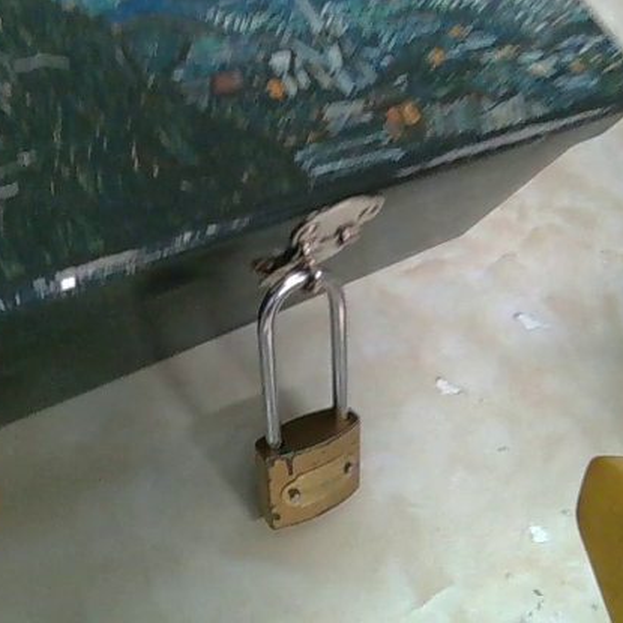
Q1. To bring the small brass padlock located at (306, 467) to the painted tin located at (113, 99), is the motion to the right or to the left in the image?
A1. left

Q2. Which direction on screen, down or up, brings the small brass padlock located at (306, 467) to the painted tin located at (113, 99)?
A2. up

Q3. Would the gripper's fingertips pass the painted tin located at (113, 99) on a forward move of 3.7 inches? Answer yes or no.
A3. yes

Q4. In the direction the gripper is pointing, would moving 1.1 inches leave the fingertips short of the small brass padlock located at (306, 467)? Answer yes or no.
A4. yes

